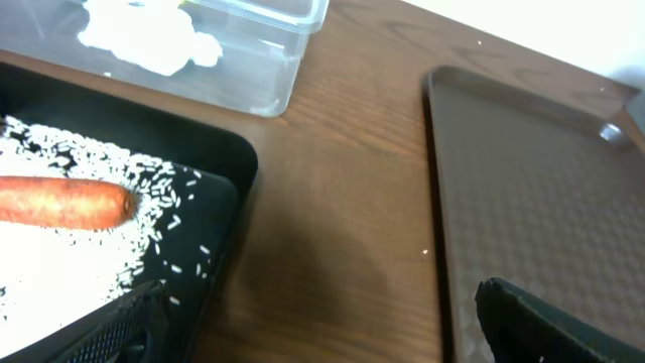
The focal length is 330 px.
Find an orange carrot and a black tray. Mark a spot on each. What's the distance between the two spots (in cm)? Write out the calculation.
Orange carrot: pixel (43, 202), depth ≈ 16.9 cm
Black tray: pixel (41, 100), depth ≈ 21.3 cm
Offset across the image ≈ 7.5 cm
Depth offset = 21.3 − 16.9 = 4.4 cm
Total distance = √(offset across the image² + depth offset²) = √(7.5² + 4.4²) = 8.7 cm
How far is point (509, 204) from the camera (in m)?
0.307
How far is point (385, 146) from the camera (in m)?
0.309
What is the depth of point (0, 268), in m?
0.170
